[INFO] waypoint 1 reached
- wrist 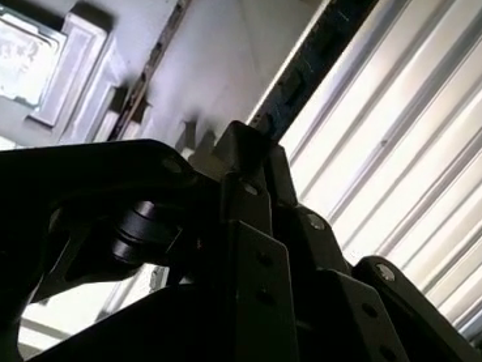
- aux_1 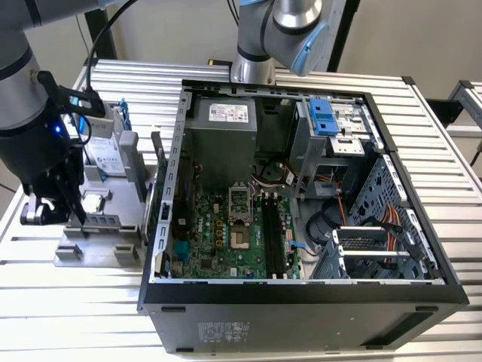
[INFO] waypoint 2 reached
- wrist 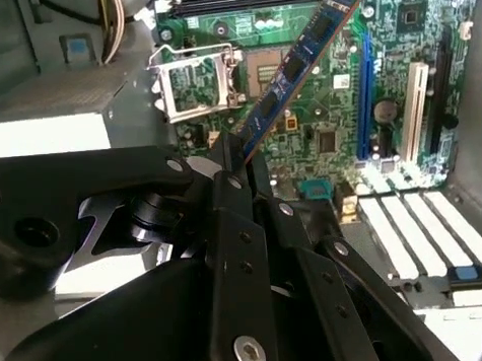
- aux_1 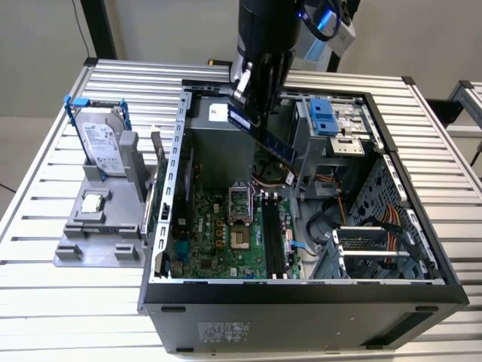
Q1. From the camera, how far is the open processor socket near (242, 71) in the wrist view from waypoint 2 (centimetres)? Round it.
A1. around 33cm

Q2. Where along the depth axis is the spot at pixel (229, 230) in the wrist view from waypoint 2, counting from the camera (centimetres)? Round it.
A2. around 9cm

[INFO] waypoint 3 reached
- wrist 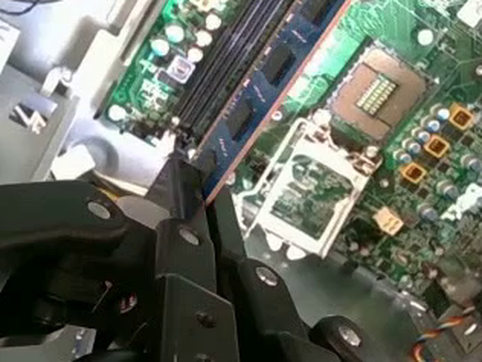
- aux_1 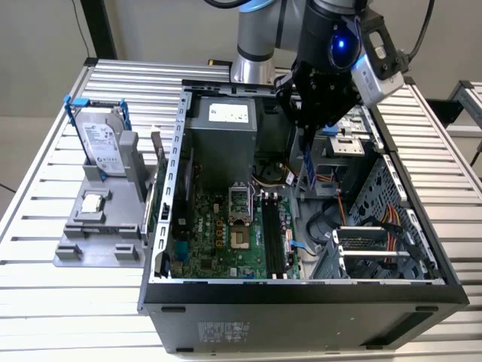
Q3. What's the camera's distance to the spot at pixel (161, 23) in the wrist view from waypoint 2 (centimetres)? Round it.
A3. around 31cm

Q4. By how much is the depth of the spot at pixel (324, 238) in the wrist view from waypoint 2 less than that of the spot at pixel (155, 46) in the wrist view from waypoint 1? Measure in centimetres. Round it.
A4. 10cm

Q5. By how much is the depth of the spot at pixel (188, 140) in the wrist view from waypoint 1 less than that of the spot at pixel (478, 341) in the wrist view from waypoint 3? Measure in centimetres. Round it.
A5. 10cm

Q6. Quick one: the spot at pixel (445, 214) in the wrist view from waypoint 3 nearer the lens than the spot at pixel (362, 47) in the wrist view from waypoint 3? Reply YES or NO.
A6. NO

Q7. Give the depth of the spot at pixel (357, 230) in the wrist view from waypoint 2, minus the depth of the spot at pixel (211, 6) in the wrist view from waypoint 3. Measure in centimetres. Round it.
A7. 5cm

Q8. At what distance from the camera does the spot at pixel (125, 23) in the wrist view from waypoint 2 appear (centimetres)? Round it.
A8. around 31cm

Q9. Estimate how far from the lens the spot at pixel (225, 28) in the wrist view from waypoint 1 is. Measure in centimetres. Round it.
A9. around 22cm

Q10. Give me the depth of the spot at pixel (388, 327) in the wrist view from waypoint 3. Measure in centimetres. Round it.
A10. around 35cm

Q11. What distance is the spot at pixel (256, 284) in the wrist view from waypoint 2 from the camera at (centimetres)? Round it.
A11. around 8cm

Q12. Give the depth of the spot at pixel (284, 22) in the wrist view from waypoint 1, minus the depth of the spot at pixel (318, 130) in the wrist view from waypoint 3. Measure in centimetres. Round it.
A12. -11cm

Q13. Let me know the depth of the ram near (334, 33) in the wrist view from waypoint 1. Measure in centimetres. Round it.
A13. around 14cm

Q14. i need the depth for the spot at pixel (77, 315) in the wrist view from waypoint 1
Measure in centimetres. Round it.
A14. around 31cm

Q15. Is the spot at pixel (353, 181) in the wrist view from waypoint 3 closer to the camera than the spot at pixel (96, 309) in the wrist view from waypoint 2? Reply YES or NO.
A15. NO

